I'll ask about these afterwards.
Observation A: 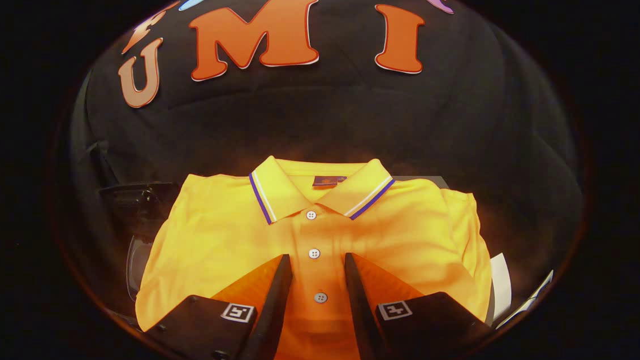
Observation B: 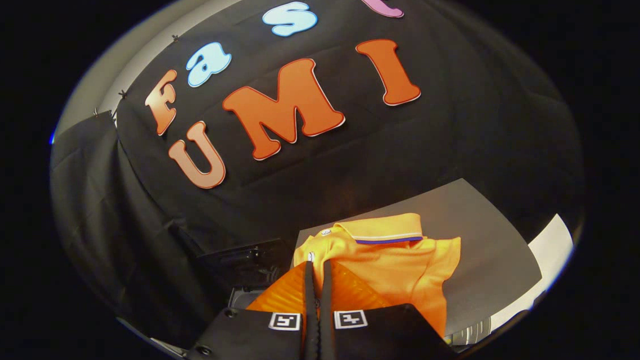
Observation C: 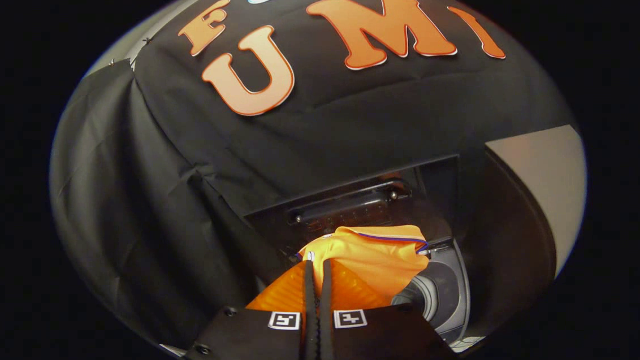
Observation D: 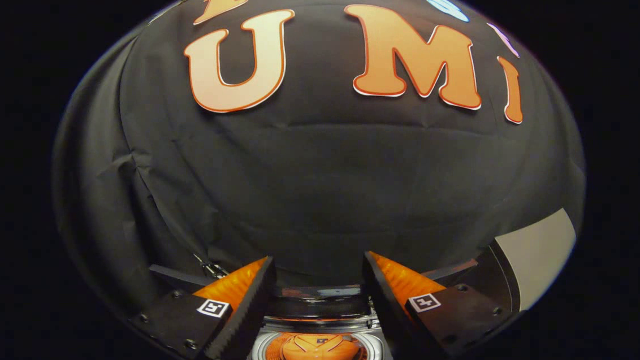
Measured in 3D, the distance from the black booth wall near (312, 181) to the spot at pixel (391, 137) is 227 mm.
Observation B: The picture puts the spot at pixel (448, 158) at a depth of 629 mm.
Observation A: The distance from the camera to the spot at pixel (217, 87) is 409 mm.
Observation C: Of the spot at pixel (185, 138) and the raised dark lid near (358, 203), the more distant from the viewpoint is the spot at pixel (185, 138).
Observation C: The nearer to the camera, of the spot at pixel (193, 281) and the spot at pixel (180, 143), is the spot at pixel (193, 281).
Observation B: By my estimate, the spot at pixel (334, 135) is 619 mm from the camera.
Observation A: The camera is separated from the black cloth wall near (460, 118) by 514 mm.
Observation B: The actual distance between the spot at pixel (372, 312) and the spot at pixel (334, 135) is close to 612 mm.
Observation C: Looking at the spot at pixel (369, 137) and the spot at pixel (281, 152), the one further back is the spot at pixel (281, 152).
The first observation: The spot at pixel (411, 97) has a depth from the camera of 471 mm.
